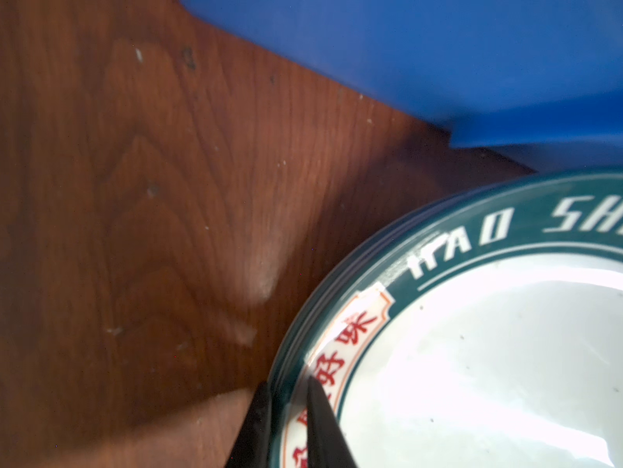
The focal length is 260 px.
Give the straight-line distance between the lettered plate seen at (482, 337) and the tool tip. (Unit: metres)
0.075 metres
